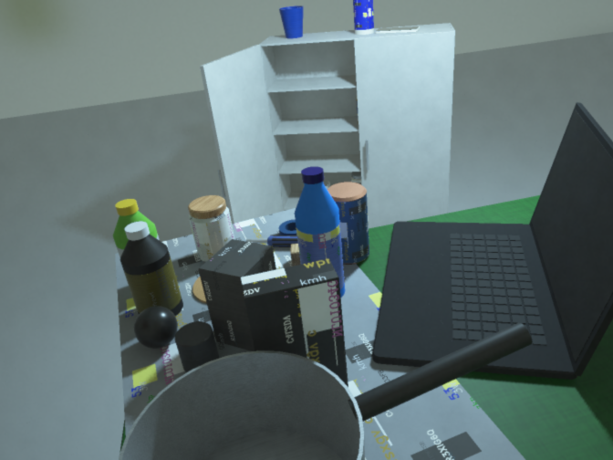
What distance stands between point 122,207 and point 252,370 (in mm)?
360

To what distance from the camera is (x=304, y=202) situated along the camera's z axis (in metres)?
0.68

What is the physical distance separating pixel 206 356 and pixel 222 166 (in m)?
1.15

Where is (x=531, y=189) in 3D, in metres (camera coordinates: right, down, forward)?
(1.092, -0.197, 2.415)

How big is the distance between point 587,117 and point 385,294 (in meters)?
0.37

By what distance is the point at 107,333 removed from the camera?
1794 mm

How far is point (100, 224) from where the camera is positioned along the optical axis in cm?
256.3

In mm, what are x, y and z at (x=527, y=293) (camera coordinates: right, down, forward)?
(309, 88, 695)

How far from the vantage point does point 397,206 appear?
201.8 centimetres

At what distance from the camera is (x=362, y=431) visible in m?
0.41

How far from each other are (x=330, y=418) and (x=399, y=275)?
1.032 feet

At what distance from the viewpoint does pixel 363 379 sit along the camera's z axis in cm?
60.8

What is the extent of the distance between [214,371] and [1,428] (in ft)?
4.31

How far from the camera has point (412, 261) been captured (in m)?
0.80

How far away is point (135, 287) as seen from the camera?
717 millimetres

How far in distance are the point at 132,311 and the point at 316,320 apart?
375 millimetres

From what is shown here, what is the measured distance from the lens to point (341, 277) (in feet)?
2.42

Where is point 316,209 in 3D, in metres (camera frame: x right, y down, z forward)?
(0.014, -0.027, 0.675)
